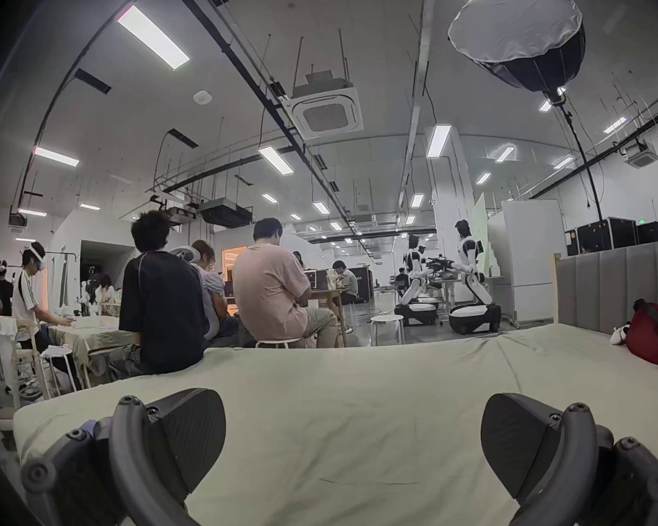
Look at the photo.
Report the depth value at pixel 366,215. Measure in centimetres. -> 861 centimetres
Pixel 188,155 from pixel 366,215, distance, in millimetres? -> 6532 millimetres
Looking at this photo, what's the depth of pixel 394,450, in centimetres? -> 30 centimetres
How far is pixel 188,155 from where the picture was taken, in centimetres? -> 604 centimetres
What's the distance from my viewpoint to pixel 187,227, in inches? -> 280 inches
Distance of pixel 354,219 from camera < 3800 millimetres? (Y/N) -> N
